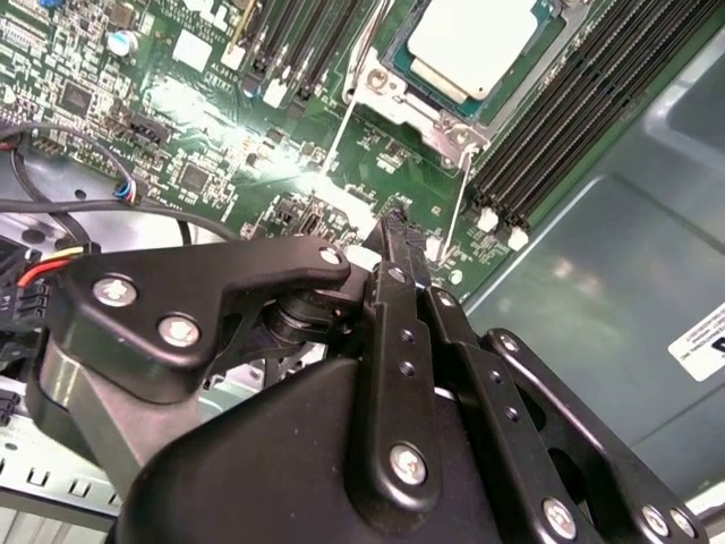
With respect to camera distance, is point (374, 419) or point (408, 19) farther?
point (408, 19)

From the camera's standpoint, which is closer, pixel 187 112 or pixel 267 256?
pixel 267 256

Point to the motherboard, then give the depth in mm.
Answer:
(203,136), 207 mm

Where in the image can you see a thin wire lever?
(455, 211)

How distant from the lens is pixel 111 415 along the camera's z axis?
63mm

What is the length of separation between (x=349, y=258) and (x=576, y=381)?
11.0 cm

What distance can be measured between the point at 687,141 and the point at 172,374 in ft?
0.705

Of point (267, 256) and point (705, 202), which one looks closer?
point (267, 256)

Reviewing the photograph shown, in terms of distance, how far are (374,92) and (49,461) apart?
0.221 metres

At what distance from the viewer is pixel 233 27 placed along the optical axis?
0.184 metres

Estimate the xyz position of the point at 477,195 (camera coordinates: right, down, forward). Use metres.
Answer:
(0.056, -0.035, 0.214)

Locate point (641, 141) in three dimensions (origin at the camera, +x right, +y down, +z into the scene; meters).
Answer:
(0.129, -0.059, 0.204)

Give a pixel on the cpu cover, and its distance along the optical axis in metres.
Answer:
(433, 110), 0.200 metres

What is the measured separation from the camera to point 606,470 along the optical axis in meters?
0.090

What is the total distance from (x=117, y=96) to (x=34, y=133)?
0.045m

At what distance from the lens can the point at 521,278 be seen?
23.6 cm

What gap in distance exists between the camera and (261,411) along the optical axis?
0.068 metres

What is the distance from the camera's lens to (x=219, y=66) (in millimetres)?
191

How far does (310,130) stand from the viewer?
0.208 meters

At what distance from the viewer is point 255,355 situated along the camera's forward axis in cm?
10.5
